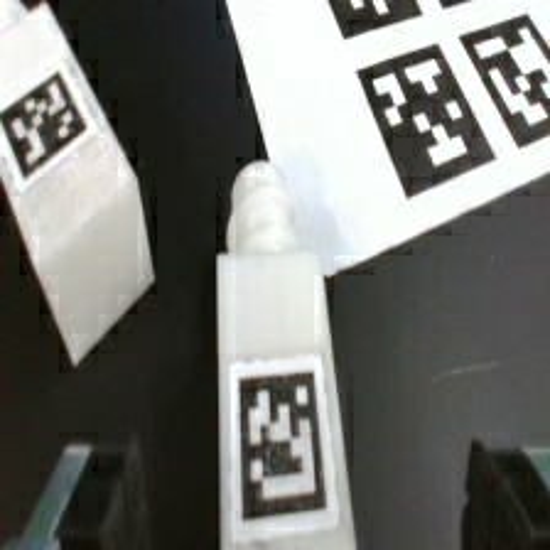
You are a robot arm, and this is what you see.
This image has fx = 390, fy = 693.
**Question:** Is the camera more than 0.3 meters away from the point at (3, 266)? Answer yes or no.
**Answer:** no

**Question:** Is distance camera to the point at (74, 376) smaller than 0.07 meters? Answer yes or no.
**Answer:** no

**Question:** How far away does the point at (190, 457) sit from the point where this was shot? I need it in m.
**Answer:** 0.119 meters

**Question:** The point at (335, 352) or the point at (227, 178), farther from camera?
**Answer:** the point at (227, 178)

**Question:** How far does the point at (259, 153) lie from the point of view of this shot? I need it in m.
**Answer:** 0.163 meters

